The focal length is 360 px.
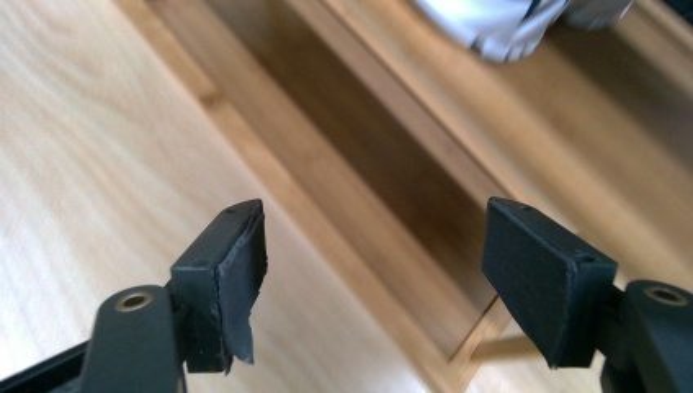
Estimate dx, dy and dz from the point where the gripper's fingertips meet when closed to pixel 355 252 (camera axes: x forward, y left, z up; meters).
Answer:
(0.182, 0.000, -0.038)

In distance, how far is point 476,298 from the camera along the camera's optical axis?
0.311 meters

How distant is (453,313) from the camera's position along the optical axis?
11.70 inches

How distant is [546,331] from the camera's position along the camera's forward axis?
0.246ft

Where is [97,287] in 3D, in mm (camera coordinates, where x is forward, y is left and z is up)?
(228, 160, -58)

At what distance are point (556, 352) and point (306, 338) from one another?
0.682 feet

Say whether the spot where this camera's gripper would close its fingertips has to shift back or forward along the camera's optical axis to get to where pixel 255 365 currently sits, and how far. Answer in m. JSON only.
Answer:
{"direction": "forward", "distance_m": 0.124}

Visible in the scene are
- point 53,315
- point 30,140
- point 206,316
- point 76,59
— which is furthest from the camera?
point 76,59

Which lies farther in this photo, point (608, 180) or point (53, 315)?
point (608, 180)

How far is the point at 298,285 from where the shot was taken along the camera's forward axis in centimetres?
26.9

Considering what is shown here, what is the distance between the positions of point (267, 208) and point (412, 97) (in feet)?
0.712

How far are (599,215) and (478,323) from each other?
12.7 cm

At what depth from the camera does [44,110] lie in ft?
0.876

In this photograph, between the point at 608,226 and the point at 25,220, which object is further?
the point at 608,226

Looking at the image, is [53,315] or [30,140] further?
[30,140]

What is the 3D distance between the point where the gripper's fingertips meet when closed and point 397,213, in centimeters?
21.7

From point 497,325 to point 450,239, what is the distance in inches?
3.21

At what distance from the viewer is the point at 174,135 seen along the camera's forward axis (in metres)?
0.291

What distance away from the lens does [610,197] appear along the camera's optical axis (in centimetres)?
26.9

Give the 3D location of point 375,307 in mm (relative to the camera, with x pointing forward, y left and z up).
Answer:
(279, -24, -86)

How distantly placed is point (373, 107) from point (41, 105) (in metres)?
0.283

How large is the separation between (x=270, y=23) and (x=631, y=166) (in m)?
0.358

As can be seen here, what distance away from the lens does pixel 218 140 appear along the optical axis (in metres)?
0.302

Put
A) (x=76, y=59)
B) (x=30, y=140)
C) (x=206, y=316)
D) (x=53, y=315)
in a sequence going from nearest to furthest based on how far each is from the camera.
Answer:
(x=206, y=316) < (x=53, y=315) < (x=30, y=140) < (x=76, y=59)

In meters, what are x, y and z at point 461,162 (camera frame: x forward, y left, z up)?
(0.380, -0.125, 0.037)

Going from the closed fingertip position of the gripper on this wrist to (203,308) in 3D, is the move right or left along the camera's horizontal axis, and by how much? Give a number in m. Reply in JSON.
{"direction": "left", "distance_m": 0.036}

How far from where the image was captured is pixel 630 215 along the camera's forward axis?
0.867 ft
